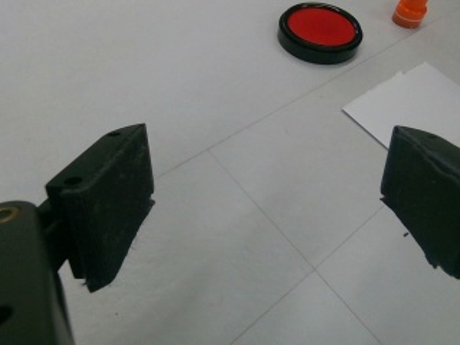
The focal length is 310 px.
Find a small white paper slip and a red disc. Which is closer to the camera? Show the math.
Small white paper slip: at (417, 101), depth: about 23.1 cm
Red disc: at (318, 25), depth: about 25.6 cm
Compare the depths: 23.1 < 25.6
Closer: small white paper slip
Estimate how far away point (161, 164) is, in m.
0.183
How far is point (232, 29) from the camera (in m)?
0.263
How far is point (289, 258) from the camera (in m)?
0.159
